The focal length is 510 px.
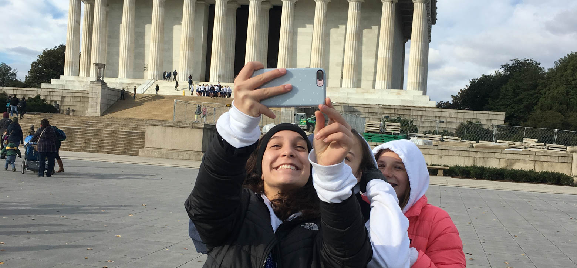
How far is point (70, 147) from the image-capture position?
2973 centimetres

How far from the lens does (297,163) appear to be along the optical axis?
9.24ft

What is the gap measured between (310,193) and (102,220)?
23.6 feet

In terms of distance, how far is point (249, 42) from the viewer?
5497 cm

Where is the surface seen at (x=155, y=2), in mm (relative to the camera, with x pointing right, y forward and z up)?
(-14700, 56000, 14475)

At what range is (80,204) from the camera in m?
10.6

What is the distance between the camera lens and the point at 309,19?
188 feet

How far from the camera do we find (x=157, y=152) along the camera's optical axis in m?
27.2

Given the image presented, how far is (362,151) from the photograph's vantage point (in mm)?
3137

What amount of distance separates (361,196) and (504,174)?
24484 millimetres

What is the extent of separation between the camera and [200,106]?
30.0 metres

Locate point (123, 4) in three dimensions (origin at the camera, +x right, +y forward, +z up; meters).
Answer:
(-19.09, 58.72, 15.01)

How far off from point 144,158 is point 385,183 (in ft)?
80.8

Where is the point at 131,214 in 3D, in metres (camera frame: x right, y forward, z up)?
(-3.06, 9.91, -1.58)

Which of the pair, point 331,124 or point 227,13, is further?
point 227,13

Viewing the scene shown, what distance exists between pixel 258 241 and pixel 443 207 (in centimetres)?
1212

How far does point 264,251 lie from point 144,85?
54.3 meters

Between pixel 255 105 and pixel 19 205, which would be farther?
pixel 19 205

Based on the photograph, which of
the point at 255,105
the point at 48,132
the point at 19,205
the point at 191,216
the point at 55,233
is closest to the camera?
the point at 255,105

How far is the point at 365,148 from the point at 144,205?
8.95 m

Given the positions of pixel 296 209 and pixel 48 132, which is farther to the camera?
pixel 48 132

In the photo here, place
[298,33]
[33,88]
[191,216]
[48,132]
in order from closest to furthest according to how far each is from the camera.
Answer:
[191,216]
[48,132]
[33,88]
[298,33]

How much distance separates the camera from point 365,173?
9.87 ft
